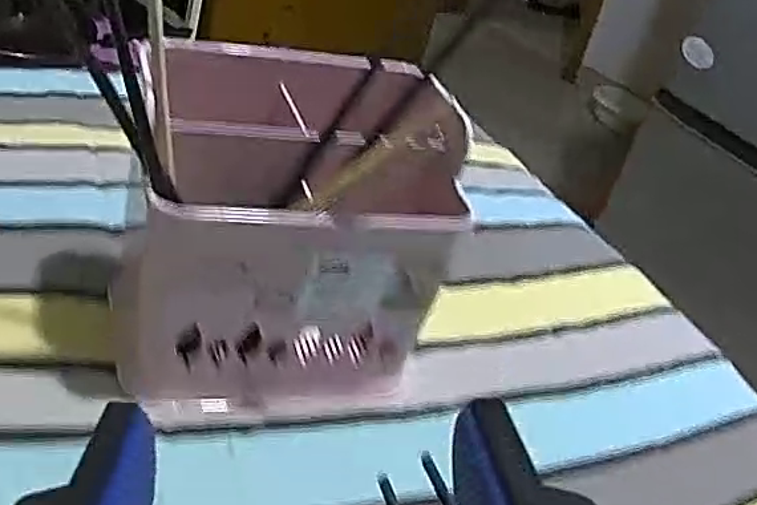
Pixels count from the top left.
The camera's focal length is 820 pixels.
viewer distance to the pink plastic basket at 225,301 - 347mm.
